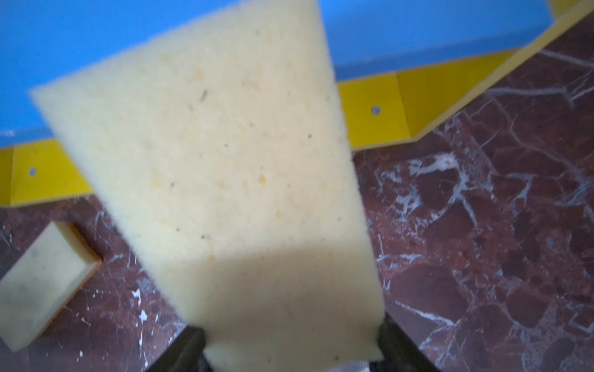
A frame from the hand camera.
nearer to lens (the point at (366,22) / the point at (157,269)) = point at (157,269)
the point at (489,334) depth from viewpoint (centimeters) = 20.2
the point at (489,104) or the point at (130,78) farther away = point at (489,104)
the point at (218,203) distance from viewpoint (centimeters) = 6.1
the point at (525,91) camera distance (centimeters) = 22.8
